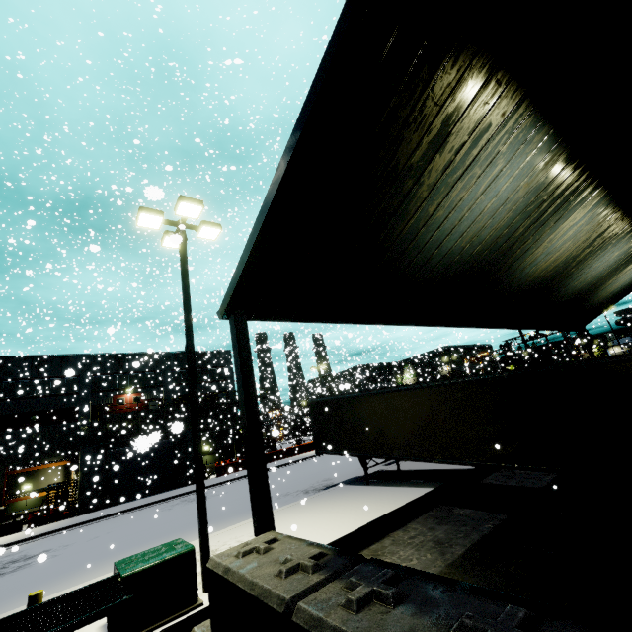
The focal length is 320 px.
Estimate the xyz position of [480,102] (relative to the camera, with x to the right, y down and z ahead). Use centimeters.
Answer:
(257, -334, 494)

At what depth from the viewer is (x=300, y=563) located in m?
3.11

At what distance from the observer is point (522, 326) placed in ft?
48.4

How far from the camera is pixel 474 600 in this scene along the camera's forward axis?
6.83ft

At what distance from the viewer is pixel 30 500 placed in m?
28.3

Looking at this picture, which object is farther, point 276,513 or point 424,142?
point 276,513

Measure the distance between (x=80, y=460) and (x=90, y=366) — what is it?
40.9ft

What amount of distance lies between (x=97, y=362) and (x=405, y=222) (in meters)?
39.3

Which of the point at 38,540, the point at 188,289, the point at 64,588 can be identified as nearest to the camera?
the point at 188,289

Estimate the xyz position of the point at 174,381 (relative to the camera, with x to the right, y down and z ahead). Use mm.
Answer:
(-17475, 8098, 38969)

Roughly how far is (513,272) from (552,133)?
15.6 ft

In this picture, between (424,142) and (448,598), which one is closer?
(448,598)

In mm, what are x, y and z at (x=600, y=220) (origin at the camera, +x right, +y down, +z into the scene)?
(8903, -2978, 9875)

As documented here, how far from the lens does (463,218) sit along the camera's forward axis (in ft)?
22.7

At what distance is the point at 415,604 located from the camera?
7.11ft

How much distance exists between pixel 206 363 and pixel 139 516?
2348cm

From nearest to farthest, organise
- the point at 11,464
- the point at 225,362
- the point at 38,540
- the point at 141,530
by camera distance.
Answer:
the point at 141,530
the point at 38,540
the point at 11,464
the point at 225,362

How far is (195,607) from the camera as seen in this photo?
250 inches

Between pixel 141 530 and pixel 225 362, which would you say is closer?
pixel 141 530

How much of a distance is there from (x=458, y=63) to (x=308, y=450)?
37.9m

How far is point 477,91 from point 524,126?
1.61 m

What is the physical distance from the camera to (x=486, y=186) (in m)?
6.45

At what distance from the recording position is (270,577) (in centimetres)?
304
